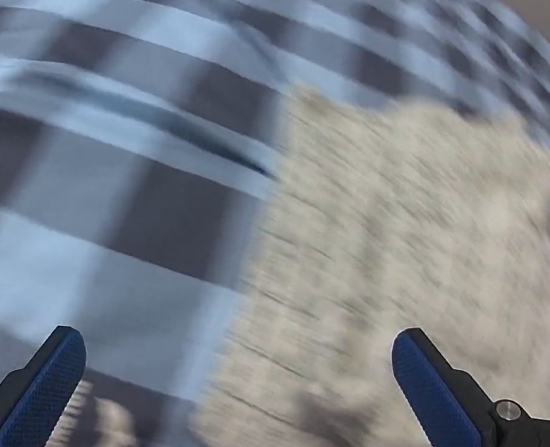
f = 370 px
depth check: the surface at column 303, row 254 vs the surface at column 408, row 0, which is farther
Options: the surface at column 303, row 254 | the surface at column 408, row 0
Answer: the surface at column 408, row 0
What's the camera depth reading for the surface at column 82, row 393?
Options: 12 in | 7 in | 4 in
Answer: 7 in
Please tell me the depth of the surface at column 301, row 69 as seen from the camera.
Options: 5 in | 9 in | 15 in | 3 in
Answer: 15 in
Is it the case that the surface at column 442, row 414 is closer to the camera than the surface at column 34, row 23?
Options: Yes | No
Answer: Yes
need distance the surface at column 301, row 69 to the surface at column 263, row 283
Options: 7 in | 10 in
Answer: 10 in
